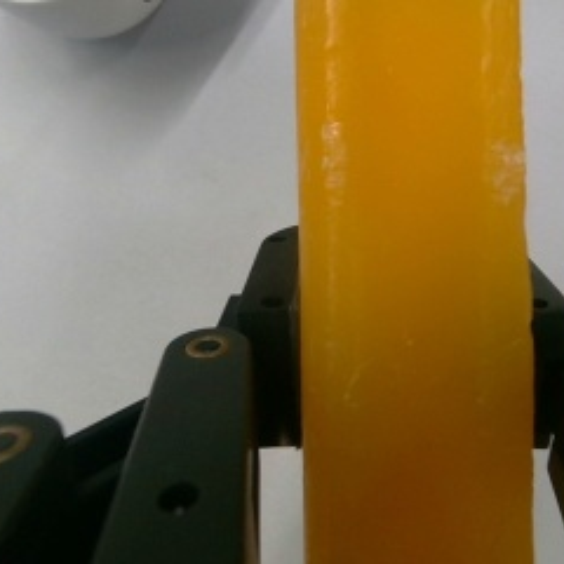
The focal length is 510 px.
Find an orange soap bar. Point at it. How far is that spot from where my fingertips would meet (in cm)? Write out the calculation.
Where the fingertips would meet: pixel (395, 291), depth: about 11.2 cm
Orange soap bar: pixel (417, 346), depth: about 7.3 cm
Ahead = object depth - fingertip depth = 7.3 - 11.2 = -3.9 cm
Right of the fingertips: about 0.0 cm
Down from the fingertips: about 0.7 cm
Straight-line distance = sqrt(ahead^2 + right^2 + down^2) = sqrt((-3.9)^2 + 0.0^2 + 0.7^2) = 4.0 cm
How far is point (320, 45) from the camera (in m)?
0.074
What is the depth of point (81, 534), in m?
0.063
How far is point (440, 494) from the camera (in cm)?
7.3
